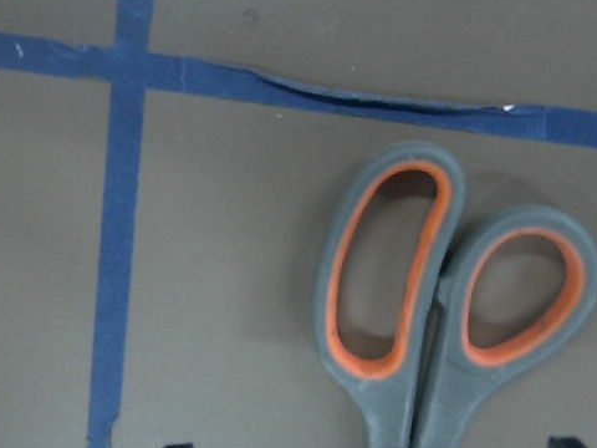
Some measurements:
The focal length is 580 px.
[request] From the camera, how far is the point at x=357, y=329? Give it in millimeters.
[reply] 174 millimeters.
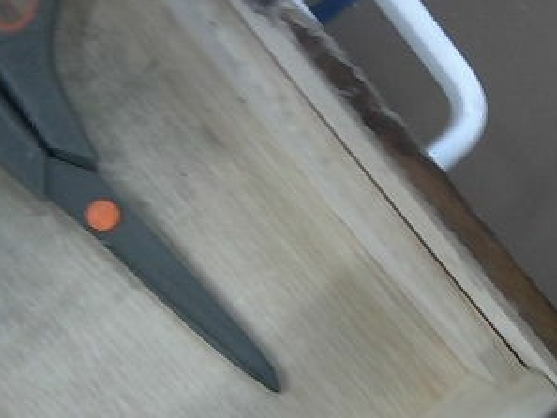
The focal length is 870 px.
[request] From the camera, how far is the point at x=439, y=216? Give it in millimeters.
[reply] 230 millimeters.
